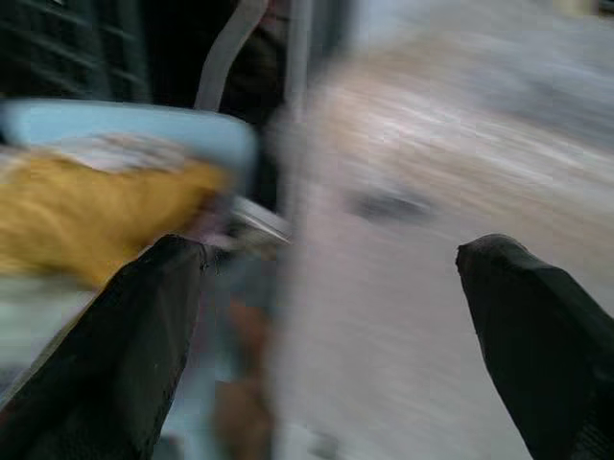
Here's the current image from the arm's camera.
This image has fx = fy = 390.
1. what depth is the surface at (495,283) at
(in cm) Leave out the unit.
8.7
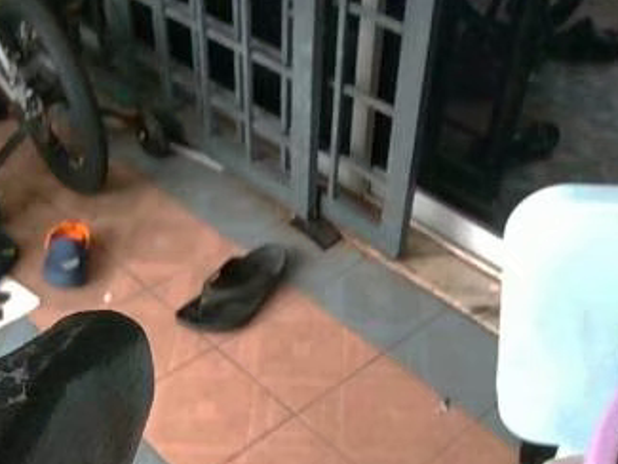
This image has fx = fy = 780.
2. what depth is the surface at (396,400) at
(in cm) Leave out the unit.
110.1
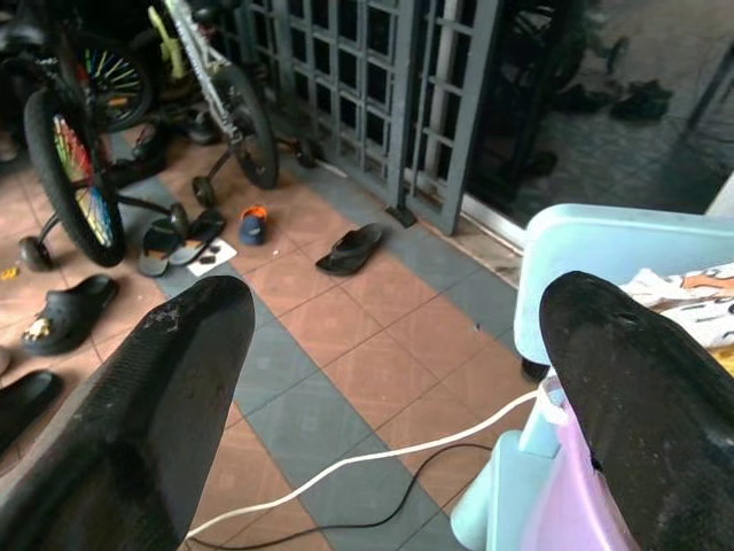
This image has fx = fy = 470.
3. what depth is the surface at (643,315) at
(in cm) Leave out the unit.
8.0
